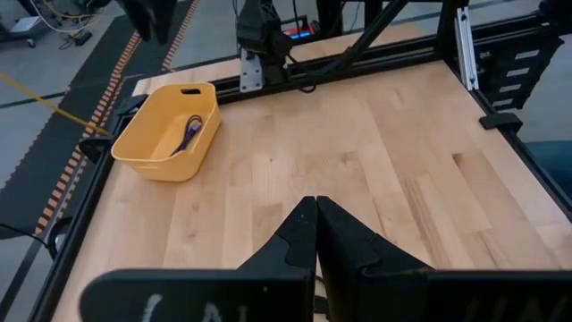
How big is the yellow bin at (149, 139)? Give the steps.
Real size ≈ 21.3 cm
Opposite edges: (143, 176), (202, 83)
Apparent size = sqrt((202 - 143)^2 + (176 - 83)^2) = 110 px
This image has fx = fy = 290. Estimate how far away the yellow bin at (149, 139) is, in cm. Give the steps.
Depth = focal length * real size / apparent size = 290 * 21.3 / 110 = 56.2 cm
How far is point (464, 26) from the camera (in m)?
0.528
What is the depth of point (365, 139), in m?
0.507
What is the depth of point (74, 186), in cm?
175.6
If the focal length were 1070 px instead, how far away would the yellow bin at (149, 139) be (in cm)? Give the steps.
Depth = focal length * real size / apparent size = 1070 * 21.3 / 110 = 207.2 cm
